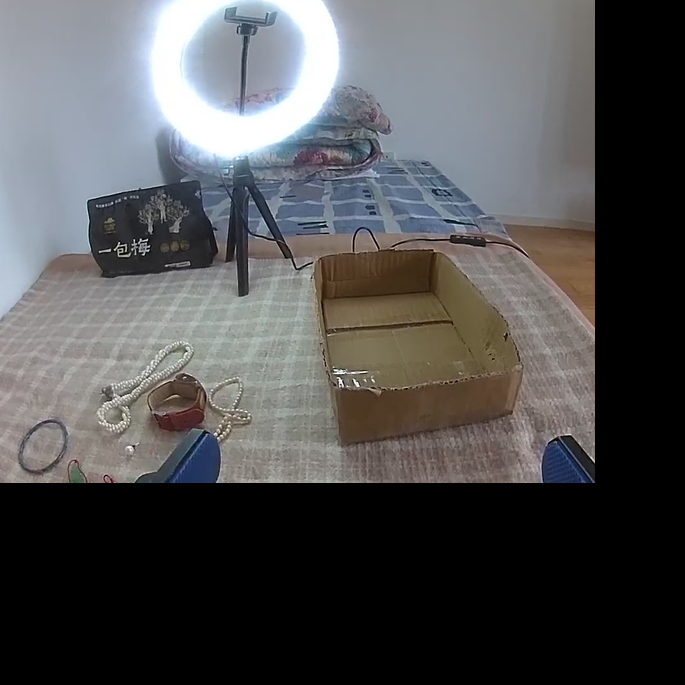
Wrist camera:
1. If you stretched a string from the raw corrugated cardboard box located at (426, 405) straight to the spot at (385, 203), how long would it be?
79.4 cm.
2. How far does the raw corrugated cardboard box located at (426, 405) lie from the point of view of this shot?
26.8 cm.
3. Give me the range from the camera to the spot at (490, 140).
164.7 cm.
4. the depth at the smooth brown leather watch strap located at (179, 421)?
31.7 cm.
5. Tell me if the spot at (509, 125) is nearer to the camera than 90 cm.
No.
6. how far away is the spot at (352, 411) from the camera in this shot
27.4 cm.
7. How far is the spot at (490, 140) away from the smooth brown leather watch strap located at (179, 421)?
178.7 cm.
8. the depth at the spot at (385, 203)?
101.7 cm.
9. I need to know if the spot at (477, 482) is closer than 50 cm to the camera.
Yes.
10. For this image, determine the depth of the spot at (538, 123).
156.9 cm.
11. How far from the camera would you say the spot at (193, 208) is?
64.8 cm.
